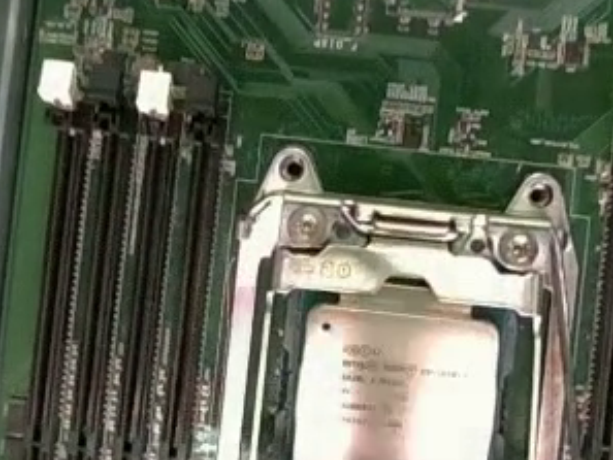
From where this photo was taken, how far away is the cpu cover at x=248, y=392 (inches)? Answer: 7
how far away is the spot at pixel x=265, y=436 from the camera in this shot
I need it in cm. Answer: 19
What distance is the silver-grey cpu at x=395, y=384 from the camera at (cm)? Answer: 18
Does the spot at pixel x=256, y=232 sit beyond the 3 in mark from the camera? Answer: yep
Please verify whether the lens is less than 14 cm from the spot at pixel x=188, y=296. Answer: nope
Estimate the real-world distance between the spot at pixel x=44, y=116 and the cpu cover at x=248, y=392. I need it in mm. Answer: 77
